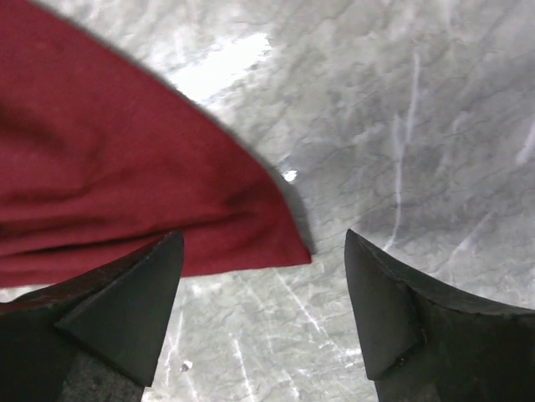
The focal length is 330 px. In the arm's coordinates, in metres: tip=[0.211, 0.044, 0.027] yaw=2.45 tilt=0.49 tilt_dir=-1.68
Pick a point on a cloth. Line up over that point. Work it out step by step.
Cloth: pixel (114, 163)
Spot straight below the gripper: (272, 223)
Error right in the image: about -0.087 m
Error up in the image: about 0.022 m
Image right, in the arm's axes = (cos(yaw), sin(yaw)) = (cos(2.45), sin(2.45)) = (-0.770, 0.638)
Image up, in the arm's axes = (-sin(yaw), cos(yaw)) = (-0.638, -0.770)
Move = error right * image right + error up * image up = -0.087 * (-0.770, 0.638) + 0.022 * (-0.638, -0.770) = (0.053, -0.072) m
Target = tip + move = (0.211, 0.044) + (0.053, -0.072) = (0.264, -0.028) m
Distance to move = sqrt(0.053^2 + (-0.072)^2) = 0.089 m
Lined up before the move (within 0.02 m)? 0.089 >= 0.02, so no
